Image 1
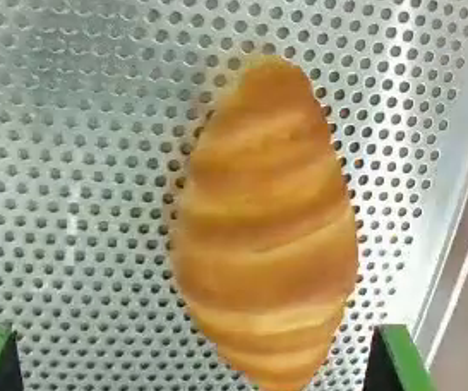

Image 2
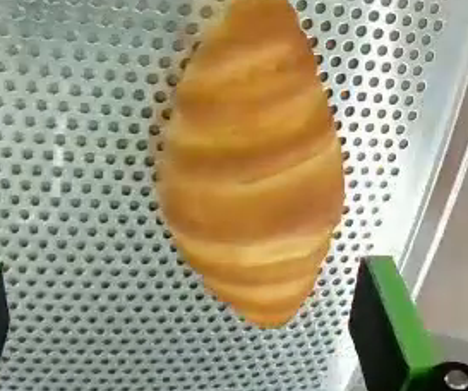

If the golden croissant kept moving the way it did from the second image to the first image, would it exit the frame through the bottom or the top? the bottom
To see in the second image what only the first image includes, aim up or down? up
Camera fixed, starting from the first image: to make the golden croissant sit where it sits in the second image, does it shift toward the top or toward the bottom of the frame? toward the top
